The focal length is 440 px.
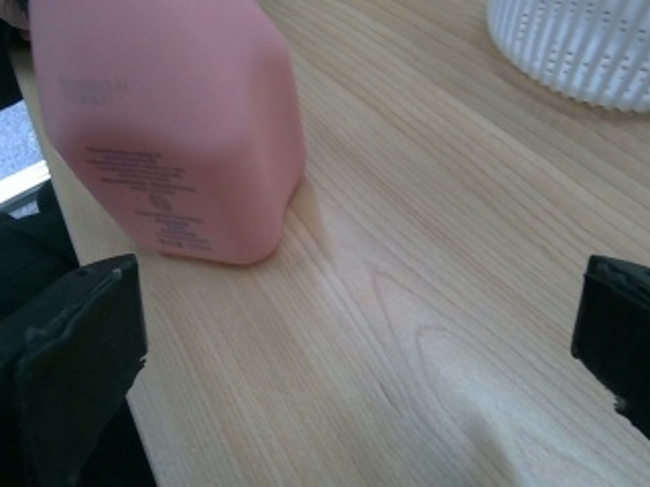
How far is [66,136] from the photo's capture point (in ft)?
0.412

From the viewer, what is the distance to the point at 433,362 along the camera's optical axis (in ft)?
0.490

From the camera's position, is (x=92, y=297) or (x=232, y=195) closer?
(x=92, y=297)

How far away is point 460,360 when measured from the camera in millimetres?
149

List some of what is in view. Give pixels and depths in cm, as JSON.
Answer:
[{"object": "pink bottle", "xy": [167, 122], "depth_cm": 11.8}]

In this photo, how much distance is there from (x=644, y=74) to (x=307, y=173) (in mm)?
145

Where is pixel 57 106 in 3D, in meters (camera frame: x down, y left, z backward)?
(-0.038, 0.073, -0.119)

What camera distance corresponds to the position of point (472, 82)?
8.95 inches

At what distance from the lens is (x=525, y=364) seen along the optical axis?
14.6 centimetres

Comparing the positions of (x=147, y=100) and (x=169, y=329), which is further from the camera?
(x=169, y=329)

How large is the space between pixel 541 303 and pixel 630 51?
10.9 cm

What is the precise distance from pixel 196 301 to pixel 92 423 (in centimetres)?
10.6

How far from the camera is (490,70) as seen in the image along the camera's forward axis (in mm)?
231

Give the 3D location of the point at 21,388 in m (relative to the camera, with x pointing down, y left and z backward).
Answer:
(0.018, 0.038, -0.054)

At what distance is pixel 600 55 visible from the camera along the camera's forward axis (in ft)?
0.598

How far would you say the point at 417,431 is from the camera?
0.138 metres

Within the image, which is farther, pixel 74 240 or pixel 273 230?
pixel 74 240

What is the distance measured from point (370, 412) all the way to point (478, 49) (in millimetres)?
202
